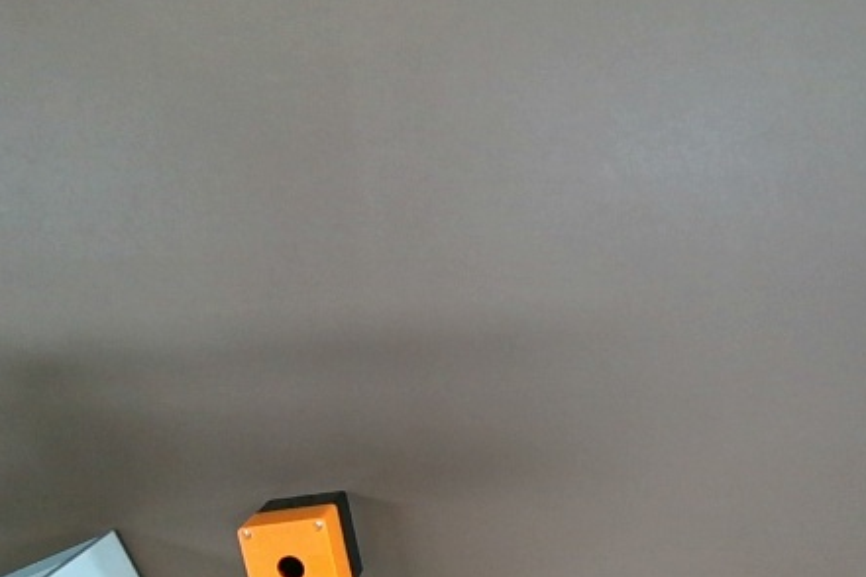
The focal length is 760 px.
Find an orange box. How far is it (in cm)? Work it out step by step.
Position in the image: (299, 546)
Edge pixels: (246, 566), (355, 544)
Size in the image = √((355 − 246)² + (566 − 544)²) = 111 px
Real size ≈ 8.8 cm
Distance = focal length × real size / size in the image = 760 × 8.8 / 111 = 60.3 cm
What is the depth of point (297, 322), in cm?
62.4
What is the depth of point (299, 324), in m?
0.625
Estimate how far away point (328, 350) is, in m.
0.628
